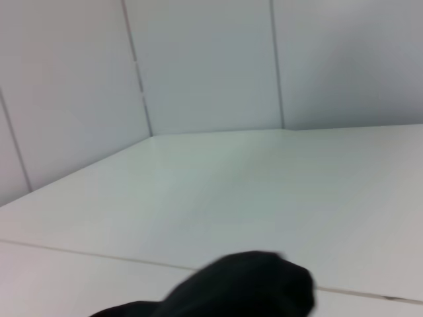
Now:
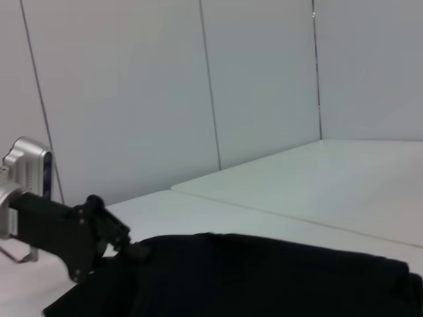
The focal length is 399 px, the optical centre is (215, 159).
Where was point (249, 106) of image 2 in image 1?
[58, 109]
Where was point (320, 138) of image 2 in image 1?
[151, 134]
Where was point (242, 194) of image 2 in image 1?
[50, 227]
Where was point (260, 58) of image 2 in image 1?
[64, 51]
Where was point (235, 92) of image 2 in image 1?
[36, 93]
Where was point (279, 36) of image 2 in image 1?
[84, 24]
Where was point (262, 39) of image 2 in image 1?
[62, 29]
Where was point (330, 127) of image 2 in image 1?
[158, 122]
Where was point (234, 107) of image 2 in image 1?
[38, 112]
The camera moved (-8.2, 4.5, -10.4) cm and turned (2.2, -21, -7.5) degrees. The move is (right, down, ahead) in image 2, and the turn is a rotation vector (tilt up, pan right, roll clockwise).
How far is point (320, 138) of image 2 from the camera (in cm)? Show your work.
Same point in image 1: (151, 134)
Lens distortion: small
With the camera's turn undone = (151, 134) rotated by (-2.2, 21, 7.5) degrees = (301, 151)
Disparity in x = 301 − 320 = -19 px
Pixels from centre = 301 − 215 = 86 px
Depth = (focal length × move right − pixels from centre × move ahead) / disparity = (399 × (-8.2) − 86 × (-10.4)) / (-19) = (-3271.8 − (-894.4)) / (-19) = -2377.4 / (-19) = 125.1 cm
